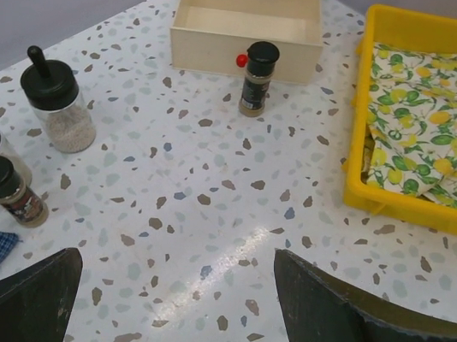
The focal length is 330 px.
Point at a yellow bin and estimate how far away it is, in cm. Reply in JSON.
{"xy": [396, 27], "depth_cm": 55.3}
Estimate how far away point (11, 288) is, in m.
0.094
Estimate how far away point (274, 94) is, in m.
0.530
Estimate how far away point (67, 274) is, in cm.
13.0
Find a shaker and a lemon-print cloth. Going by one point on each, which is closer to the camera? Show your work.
Shaker: pixel (48, 81), depth ≈ 38.4 cm
Lemon-print cloth: pixel (415, 120), depth ≈ 46.1 cm
Compare the depths: 38.4 < 46.1
Closer: shaker
